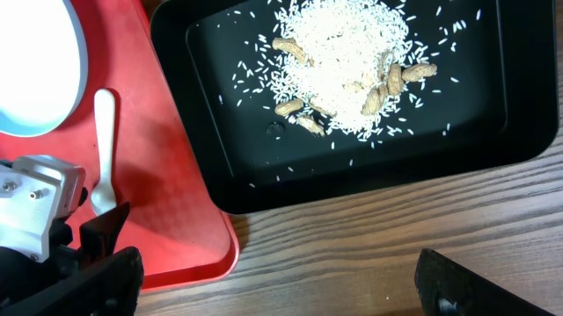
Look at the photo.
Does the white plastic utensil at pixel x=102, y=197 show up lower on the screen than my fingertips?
No.

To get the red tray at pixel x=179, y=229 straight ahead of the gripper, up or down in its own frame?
In the gripper frame, pointing straight at the red tray at pixel x=179, y=229 requires the gripper to move down.

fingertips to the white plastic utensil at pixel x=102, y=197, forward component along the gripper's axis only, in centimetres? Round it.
It's 20 cm.

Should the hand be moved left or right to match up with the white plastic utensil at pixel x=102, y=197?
Left, as far as I can tell.

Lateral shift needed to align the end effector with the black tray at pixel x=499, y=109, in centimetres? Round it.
Estimate: 18 cm right.

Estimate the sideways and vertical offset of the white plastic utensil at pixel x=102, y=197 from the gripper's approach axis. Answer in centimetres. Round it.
It's 20 cm left and 10 cm down in the gripper's frame.

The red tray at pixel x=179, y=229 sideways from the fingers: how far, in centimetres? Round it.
Roughly 11 cm left.

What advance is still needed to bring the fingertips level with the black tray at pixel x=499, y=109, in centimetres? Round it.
15 cm forward.

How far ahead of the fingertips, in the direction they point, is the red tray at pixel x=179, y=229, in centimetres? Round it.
Close to 19 cm.

